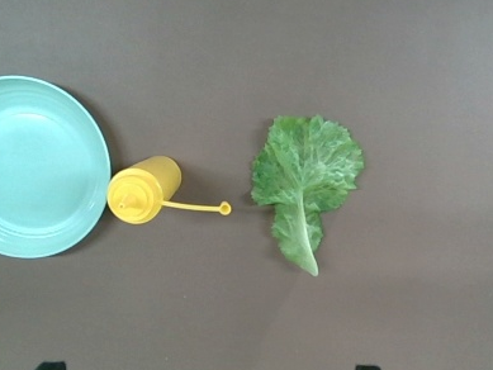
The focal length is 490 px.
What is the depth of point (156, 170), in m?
0.456
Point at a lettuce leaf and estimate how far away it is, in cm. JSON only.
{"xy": [308, 165], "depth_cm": 53.2}
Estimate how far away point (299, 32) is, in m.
0.522
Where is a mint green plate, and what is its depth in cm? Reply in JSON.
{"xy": [18, 151], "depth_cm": 54.5}
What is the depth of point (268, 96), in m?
0.535
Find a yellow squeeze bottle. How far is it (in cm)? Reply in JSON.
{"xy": [145, 186], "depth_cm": 40.6}
